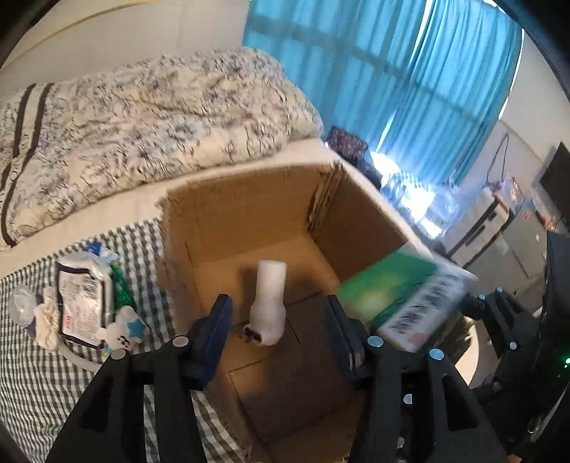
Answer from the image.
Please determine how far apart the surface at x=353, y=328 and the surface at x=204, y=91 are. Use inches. That's roughly 25.5 in.
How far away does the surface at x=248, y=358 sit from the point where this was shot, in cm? Close to 24.9 cm.
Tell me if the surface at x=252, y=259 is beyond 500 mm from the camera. no
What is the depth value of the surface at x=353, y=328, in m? The depth is 0.084 m.
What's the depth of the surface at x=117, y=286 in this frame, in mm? Roughly 244 mm from the viewpoint.
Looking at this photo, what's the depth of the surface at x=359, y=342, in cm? Depth: 7.6 cm.
